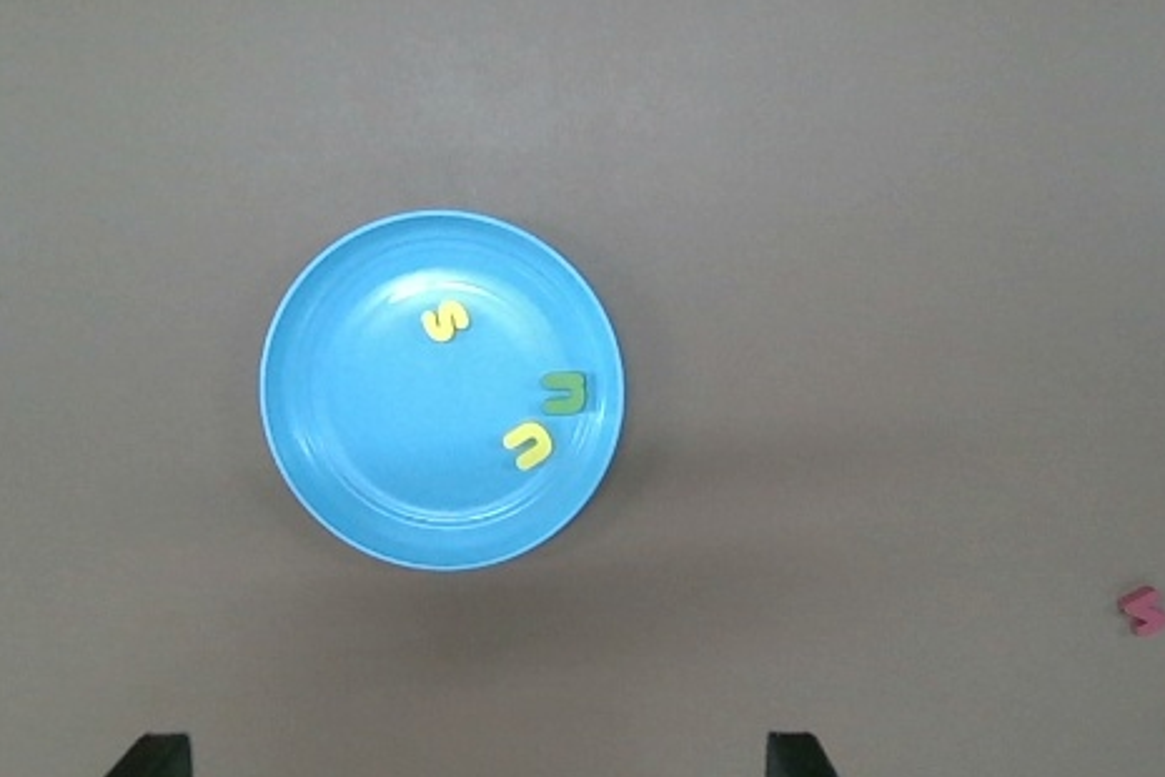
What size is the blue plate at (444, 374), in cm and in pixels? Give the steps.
Actual size ≈ 19.6 cm
Opposite edges: (261, 391), (622, 391)
Apparent size = 622 − 261 = 361 px
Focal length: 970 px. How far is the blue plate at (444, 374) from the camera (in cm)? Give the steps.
Depth = focal length × actual size / apparent size = 970 × 19.6 / 361 = 52.7 cm
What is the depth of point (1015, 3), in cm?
52.4
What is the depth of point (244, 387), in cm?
55.1
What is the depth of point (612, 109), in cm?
53.1
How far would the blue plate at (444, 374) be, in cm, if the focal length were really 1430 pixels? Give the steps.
Depth = focal length × actual size / apparent size = 1430 × 19.6 / 361 = 77.6 cm
